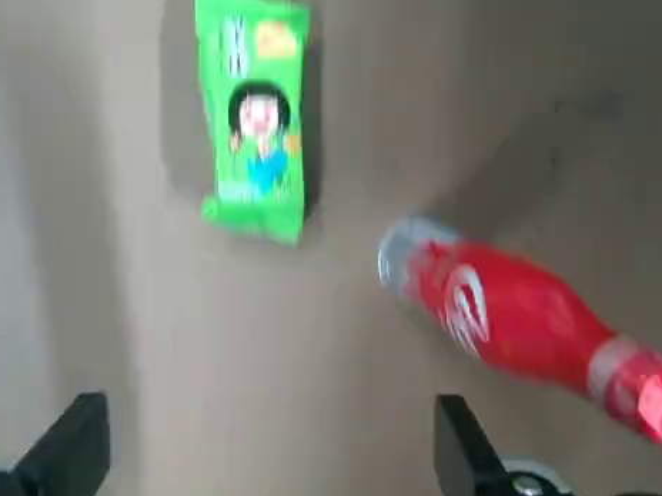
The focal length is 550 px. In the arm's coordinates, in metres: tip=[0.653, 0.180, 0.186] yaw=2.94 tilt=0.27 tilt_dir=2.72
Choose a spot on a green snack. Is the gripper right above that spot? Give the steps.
Green snack: pixel (251, 33)
Spot straight below the gripper: (215, 250)
Gap right in the image ≈ 0.021 m
Gap up in the image ≈ 0.119 m
Image right, in the arm's axes = (cos(yaw), sin(yaw)) = (cos(2.94), sin(2.94)) = (-0.980, 0.200)
Image up, in the arm's axes = (-sin(yaw), cos(yaw)) = (-0.200, -0.980)
Move = gap right × image right + gap up × image up = 0.021 × (-0.980, 0.200) + 0.119 × (-0.200, -0.980) = (-0.044, -0.112) m
New position = tip + move = (0.653, 0.180) + (-0.044, -0.112) = (0.609, 0.068) m
Distance to move = √((-0.044)² + (-0.112)²) = 0.120 m
Lined up (within 0.02 m)? 0.120 ≥ 0.02, so no
